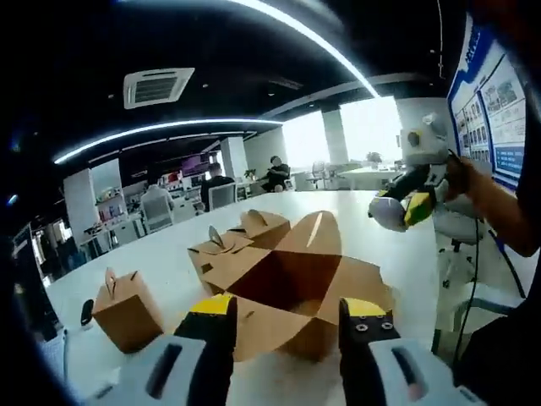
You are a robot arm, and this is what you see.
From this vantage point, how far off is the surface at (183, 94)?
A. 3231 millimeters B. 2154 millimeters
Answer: B. 2154 millimeters
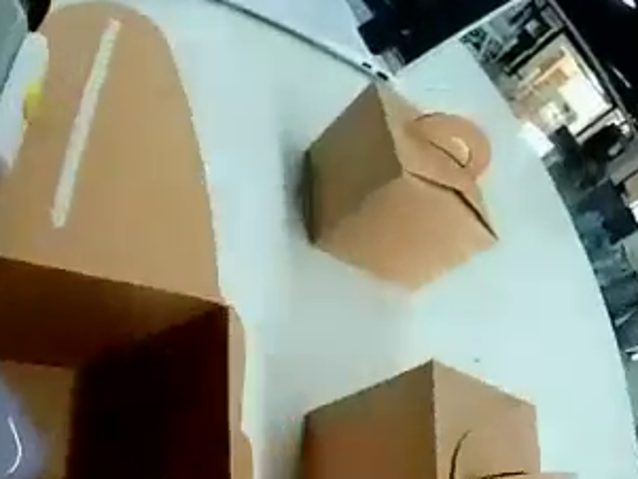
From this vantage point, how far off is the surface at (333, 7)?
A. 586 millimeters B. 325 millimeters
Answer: A. 586 millimeters
